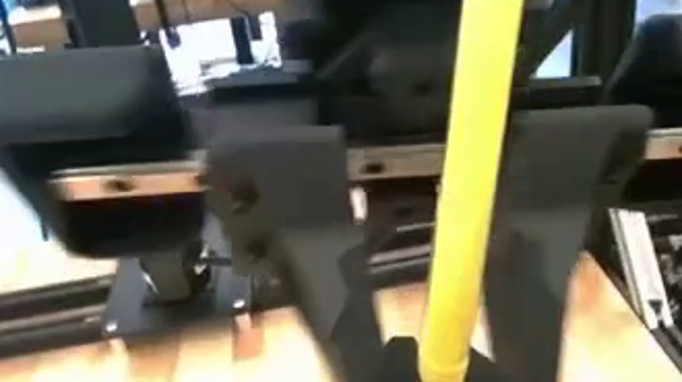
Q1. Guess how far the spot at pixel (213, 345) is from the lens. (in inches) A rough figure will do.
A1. about 22 inches

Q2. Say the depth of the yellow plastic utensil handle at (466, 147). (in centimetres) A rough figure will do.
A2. about 8 centimetres

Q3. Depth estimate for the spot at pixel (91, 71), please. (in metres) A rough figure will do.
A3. about 0.15 metres

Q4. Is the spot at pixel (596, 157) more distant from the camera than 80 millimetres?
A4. yes

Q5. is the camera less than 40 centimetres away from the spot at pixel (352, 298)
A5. yes

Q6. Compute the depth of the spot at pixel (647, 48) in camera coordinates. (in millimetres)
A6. about 152 millimetres

